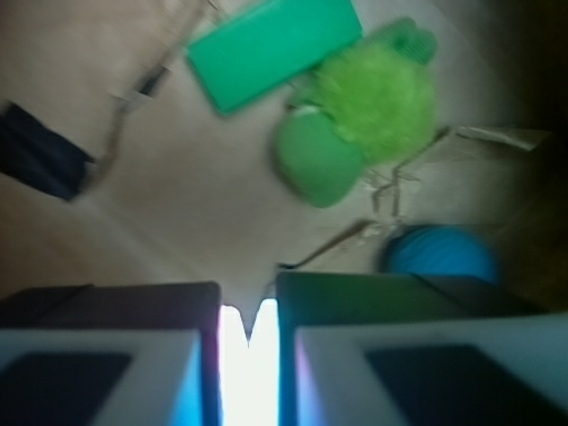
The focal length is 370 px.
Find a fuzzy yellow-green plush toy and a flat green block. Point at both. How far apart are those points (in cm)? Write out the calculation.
Fuzzy yellow-green plush toy: pixel (377, 101), depth ~ 11.7 cm
Flat green block: pixel (273, 38), depth ~ 13.2 cm
Difference in the image plane ~ 4.1 cm
Depth difference = 13.2 - 11.7 = 1.5 cm
Total distance = sqrt(difference in the image plane**2 + depth difference**2) = sqrt(4.1**2 + 1.5**2) = 4.4 cm
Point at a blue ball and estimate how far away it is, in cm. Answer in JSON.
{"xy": [440, 253], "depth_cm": 14.4}
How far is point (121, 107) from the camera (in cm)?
15.2
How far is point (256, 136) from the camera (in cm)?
15.6
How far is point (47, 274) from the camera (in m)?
0.17
